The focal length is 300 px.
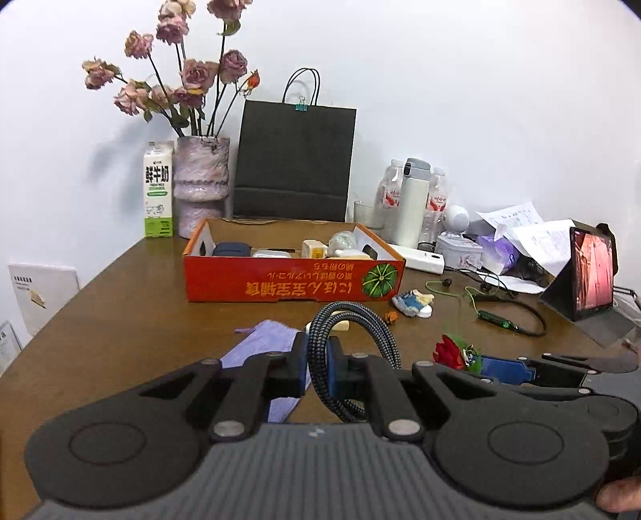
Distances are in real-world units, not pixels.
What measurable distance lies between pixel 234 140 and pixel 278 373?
0.723 metres

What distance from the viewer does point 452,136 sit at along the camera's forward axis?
742mm

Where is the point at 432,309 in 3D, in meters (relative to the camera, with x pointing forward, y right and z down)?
(0.465, 0.188, 0.068)

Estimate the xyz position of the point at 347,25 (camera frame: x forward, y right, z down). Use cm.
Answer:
(59.8, 7.9, -64.3)

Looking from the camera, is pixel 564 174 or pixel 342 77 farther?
pixel 564 174

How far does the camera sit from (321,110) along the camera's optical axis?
1.972 ft

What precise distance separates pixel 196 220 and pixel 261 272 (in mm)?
338

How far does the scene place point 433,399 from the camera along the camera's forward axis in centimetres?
7.3

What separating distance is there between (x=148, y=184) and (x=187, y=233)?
156 millimetres

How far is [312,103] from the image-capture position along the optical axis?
26.86 inches

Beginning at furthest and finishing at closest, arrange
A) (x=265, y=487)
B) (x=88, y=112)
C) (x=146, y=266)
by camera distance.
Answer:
(x=88, y=112)
(x=146, y=266)
(x=265, y=487)

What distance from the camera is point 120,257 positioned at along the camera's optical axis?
1.722 feet

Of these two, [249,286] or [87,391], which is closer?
[87,391]

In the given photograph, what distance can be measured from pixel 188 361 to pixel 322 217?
469 mm

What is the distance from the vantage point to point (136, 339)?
30.8 cm

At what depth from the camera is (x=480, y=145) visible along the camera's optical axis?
2.485ft

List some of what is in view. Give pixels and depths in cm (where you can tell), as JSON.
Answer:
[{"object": "box", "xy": [293, 282], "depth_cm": 42.4}, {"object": "carton", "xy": [159, 188], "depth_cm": 62.1}, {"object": "cloth", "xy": [267, 344]}, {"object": "vase", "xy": [201, 184], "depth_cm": 60.9}, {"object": "bag", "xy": [295, 160], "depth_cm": 63.3}, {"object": "bottles", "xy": [415, 200], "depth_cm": 65.0}]

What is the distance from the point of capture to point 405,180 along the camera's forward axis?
650 mm
